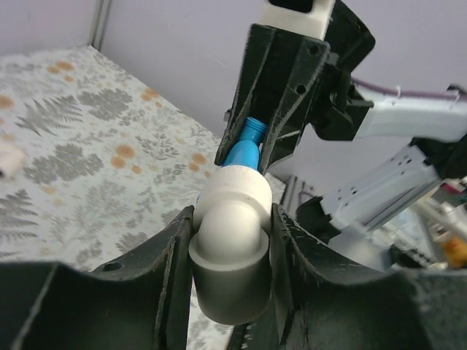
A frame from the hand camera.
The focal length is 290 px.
Measured across, the white elbow fitting near (229, 247) comes to 3.2 cm.
The estimated depth of the blue faucet near (244, 153) from the camera is 18.6 cm.
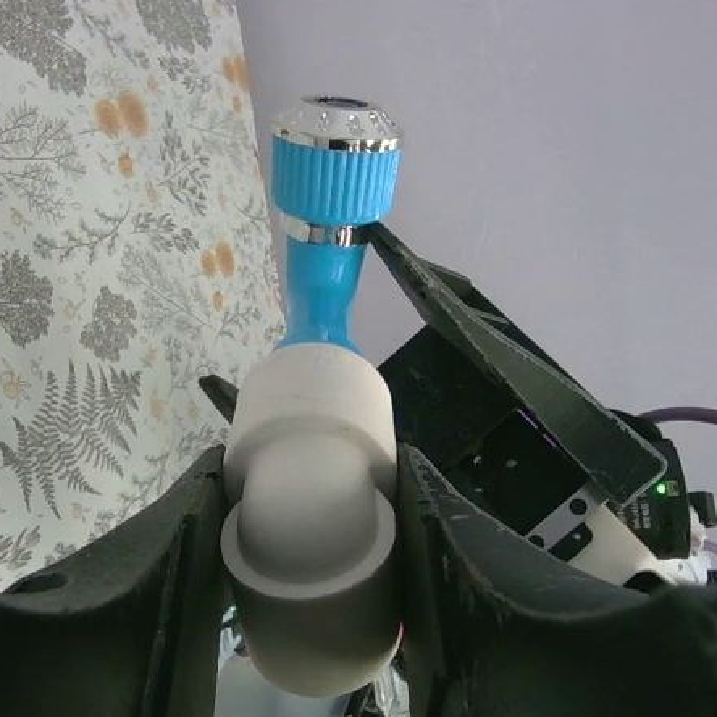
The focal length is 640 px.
The estimated depth of the white elbow fitting near (307, 538) from the camera is 11.3 cm.
